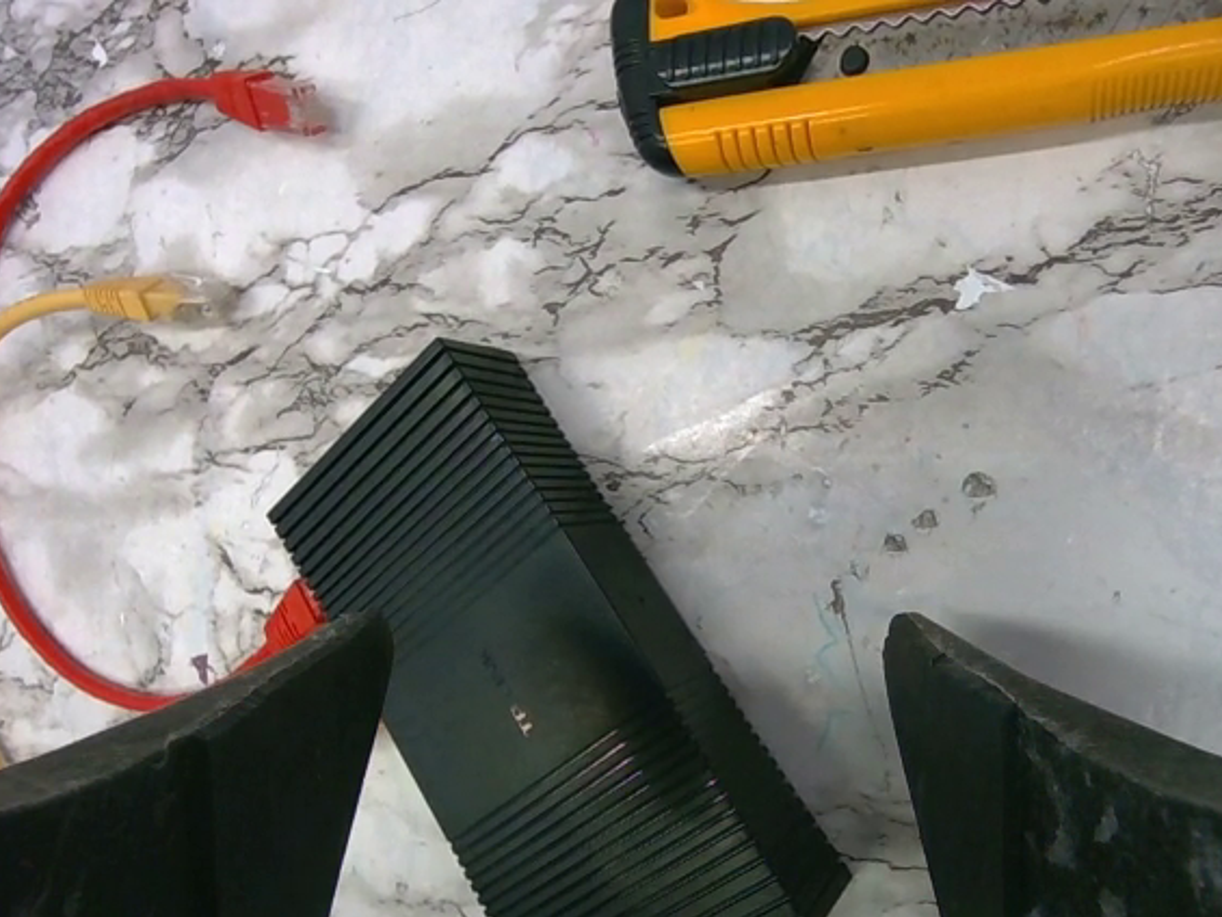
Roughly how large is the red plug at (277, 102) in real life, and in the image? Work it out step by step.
Actual size ≈ 3.2 cm
Edge pixels: (213, 95), (327, 108)
Size in the image = √((327 - 213)² + (108 - 95)²) = 115 px
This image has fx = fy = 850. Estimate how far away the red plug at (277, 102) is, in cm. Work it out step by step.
Depth = focal length · actual size / size in the image = 850 · 3.2 / 115 = 23.7 cm
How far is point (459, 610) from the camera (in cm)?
18.0
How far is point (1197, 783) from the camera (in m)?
0.074
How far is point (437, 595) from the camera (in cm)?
18.2
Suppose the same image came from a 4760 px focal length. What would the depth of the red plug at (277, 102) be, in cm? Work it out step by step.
Depth = focal length · actual size / size in the image = 4760 · 3.2 / 115 = 132.5 cm
